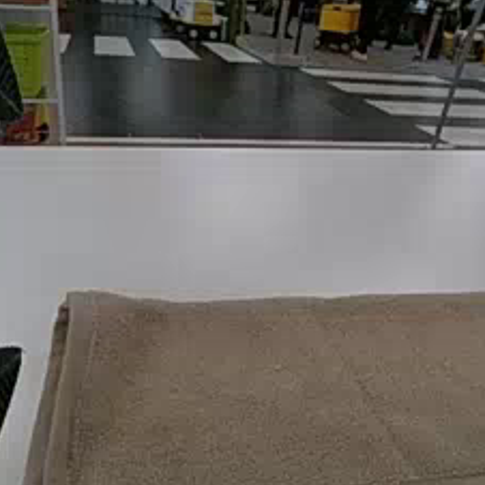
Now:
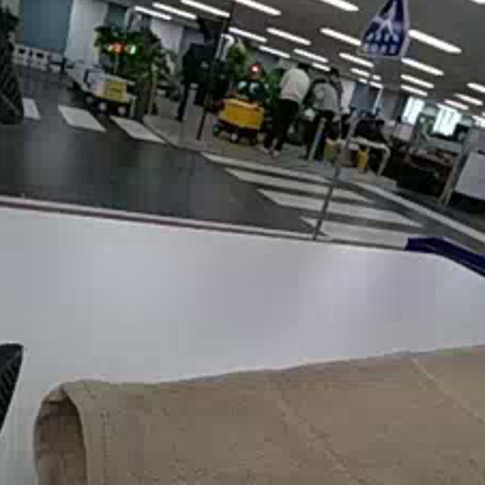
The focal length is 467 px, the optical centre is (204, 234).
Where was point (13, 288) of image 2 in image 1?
[156, 222]
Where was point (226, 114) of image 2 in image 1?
[323, 21]
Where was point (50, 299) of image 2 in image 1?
[191, 229]
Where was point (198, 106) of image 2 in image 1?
[293, 17]
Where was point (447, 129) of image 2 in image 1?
out of view
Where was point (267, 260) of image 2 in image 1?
[396, 175]
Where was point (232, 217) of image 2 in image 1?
[340, 134]
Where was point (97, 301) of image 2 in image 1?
[234, 228]
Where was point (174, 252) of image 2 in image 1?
[299, 174]
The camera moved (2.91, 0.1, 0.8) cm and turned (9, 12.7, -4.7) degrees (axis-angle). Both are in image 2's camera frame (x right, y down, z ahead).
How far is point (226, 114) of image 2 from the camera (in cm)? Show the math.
Same point in image 1: (323, 21)
Lens distortion: small
Corrected for the turn = (323, 21) rotated by (-9, -12.7, 4.7) degrees = (226, 115)
Shift in y = 115 - 114 = 1 px, too small to triangulate
Estimated depth ≈ 692.8 cm
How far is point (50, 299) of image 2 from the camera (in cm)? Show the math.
Same point in image 1: (191, 229)
Lens distortion: small
Corrected for the turn = (191, 229) rotated by (-9, -12.7, 4.7) degrees = (82, 299)
Shift in x = 82 - 50 = 32 px
Pixels from centre = 82 - 204 = -122 px
Depth = (focal length × move right - pixels from centre × move ahead) / shift = (467 × 2.91 - (-122) × 0.8) / 32 = (1358.97 - (-97.6)) / 32 = 1456.57 / 32 = 45.5 cm
